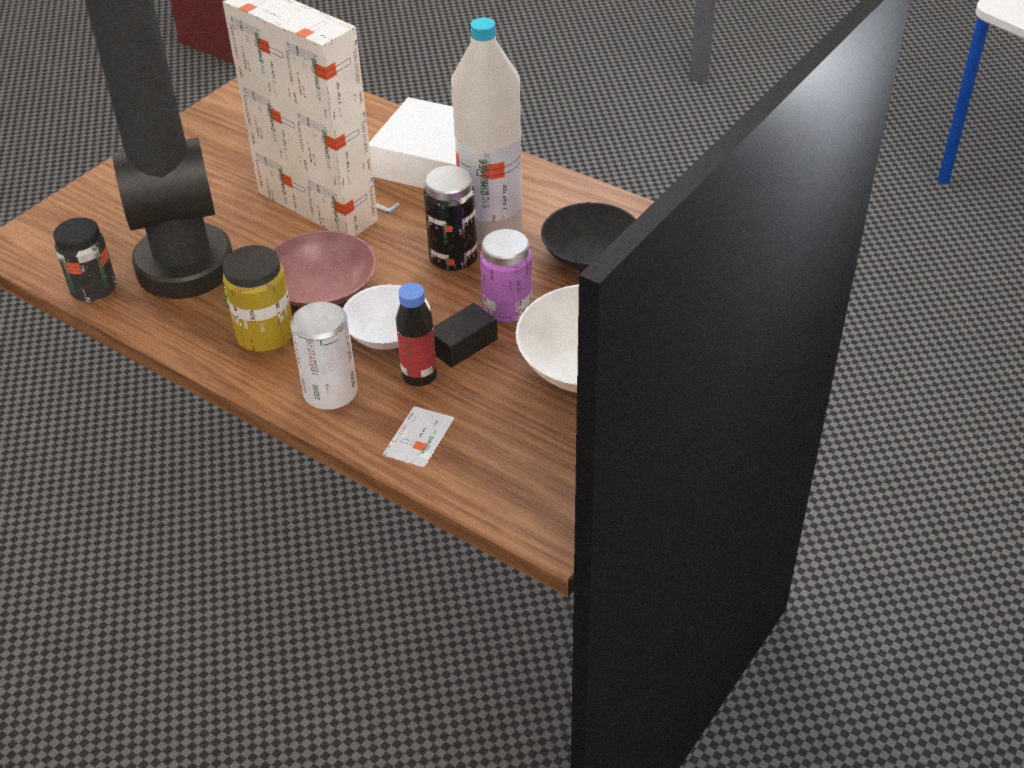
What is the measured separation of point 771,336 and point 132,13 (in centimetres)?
82.8

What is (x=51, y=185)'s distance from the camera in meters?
3.233

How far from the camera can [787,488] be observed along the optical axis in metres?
1.927

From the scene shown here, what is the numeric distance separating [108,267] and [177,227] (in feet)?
0.376

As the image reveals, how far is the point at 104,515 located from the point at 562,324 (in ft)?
3.920

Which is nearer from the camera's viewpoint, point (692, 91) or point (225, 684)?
point (225, 684)

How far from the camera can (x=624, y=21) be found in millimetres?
3748

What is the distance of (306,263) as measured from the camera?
1.781 m

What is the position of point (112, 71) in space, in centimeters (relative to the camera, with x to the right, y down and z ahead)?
(-47.1, -36.9, 155.6)

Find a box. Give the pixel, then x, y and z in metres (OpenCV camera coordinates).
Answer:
(304, 110), at (-0.271, -0.357, 1.719)

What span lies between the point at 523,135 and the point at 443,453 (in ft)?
6.389

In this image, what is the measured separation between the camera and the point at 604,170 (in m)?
3.227

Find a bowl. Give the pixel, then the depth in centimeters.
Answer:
[583,231], 181.8 centimeters

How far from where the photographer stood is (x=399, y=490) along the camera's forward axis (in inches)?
58.91

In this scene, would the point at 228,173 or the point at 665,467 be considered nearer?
the point at 665,467

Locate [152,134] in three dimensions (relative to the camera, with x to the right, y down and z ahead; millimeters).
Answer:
(-438, -304, 1606)

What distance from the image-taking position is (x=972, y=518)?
7.921 feet

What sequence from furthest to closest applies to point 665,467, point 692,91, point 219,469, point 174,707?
point 692,91, point 219,469, point 174,707, point 665,467

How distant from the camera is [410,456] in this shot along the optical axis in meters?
1.531
